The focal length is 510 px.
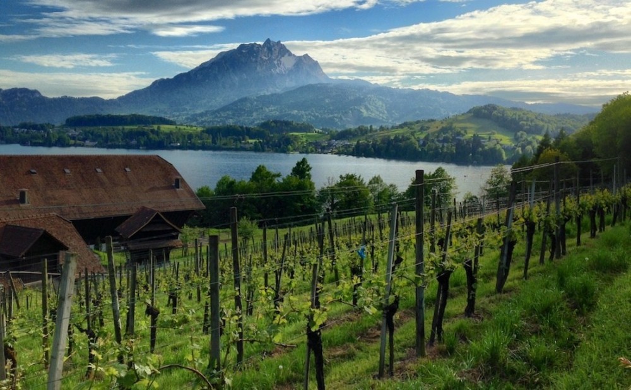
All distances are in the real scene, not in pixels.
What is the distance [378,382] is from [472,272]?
3.84 m

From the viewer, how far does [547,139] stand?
6228cm

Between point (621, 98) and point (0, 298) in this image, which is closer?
point (0, 298)

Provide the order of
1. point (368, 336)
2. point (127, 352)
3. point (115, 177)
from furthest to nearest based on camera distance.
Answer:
point (115, 177), point (368, 336), point (127, 352)

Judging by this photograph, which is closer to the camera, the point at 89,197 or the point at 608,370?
the point at 608,370

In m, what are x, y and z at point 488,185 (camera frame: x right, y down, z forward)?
(22.52, -1.19, 66.06)

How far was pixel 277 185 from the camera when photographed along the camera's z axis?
66.8 m

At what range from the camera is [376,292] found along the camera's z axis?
7.52 m

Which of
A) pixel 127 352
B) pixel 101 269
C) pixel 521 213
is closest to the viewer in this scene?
pixel 127 352

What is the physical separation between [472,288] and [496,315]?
1405 millimetres

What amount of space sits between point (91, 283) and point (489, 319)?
19367 millimetres

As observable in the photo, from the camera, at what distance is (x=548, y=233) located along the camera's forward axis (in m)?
14.3

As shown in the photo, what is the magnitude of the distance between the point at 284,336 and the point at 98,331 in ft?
12.6

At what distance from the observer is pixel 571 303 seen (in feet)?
28.9

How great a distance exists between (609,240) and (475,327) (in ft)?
24.1

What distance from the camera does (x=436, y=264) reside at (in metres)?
8.41

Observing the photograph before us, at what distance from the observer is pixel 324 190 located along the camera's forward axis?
4041 cm

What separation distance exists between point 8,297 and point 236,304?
1065 centimetres

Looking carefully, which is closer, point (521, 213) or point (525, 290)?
point (525, 290)

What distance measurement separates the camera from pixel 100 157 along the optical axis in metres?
45.2

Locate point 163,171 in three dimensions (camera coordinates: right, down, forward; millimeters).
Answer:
(-14151, -2206, 47375)

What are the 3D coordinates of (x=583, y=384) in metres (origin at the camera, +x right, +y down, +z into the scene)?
(3.26, 2.30, 6.18)

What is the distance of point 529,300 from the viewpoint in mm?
8703
